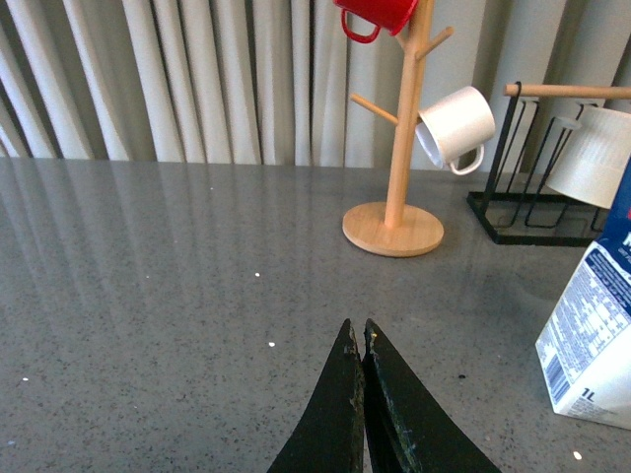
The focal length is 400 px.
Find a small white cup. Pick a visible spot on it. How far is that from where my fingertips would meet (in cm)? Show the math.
Where the fingertips would meet: pixel (349, 325), depth ~ 10.2 cm
Small white cup: pixel (455, 126), depth ~ 41.8 cm
Forward = object depth - fingertip depth = 41.8 - 10.2 = 31.6 cm
Right of the fingertips ~ 14.1 cm
Down from the fingertips ~ -14.5 cm
Straight-line distance = sqrt(forward**2 + right**2 + down**2) = sqrt(31.6**2 + 14.1**2 + (-14.5)**2) = 37.5 cm
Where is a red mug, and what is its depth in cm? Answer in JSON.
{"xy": [381, 14], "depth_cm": 35.4}
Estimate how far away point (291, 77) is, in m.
0.635
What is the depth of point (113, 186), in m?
0.609
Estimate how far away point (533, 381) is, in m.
0.310
